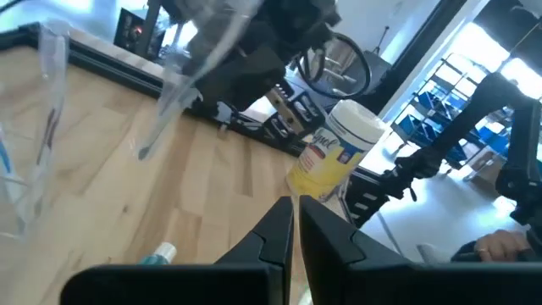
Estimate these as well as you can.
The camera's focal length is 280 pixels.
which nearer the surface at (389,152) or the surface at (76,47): the surface at (76,47)
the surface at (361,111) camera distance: 51.2 cm
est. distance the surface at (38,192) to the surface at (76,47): 42.2 cm
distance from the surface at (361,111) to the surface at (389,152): 359.8 cm
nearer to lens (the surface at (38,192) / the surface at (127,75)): the surface at (38,192)
